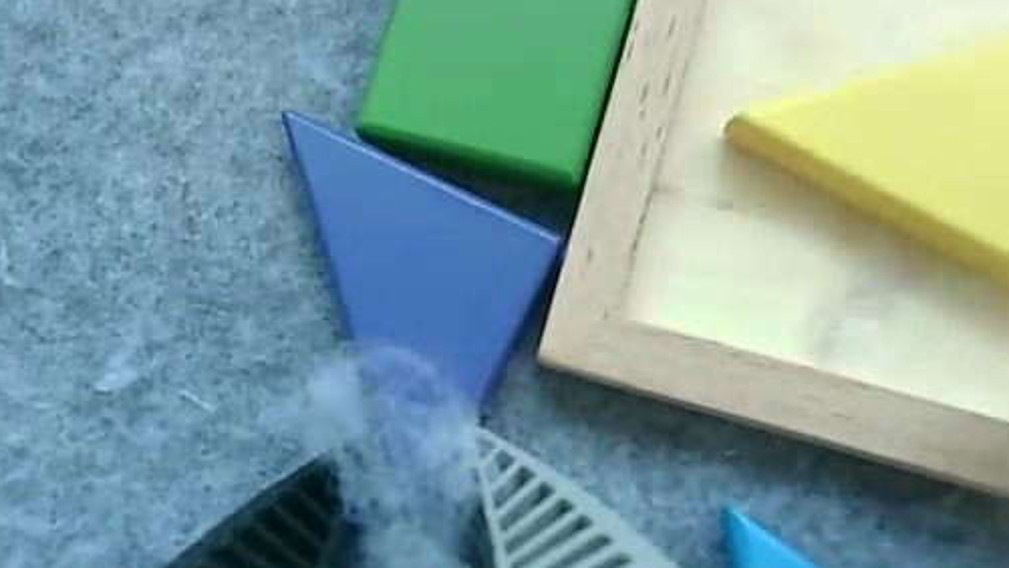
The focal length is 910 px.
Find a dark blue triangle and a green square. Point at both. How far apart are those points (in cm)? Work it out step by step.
Dark blue triangle: pixel (438, 270), depth ~ 13.0 cm
Green square: pixel (500, 43), depth ~ 13.3 cm
Gap across the image ~ 3.5 cm
Depth gap = 13.3 - 13.0 = 0.3 cm
Total distance = sqrt(gap across the image**2 + depth gap**2) = sqrt(3.5**2 + 0.3**2) = 3.5 cm
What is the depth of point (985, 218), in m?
0.124
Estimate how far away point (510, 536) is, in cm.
10.1
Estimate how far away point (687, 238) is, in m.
0.132
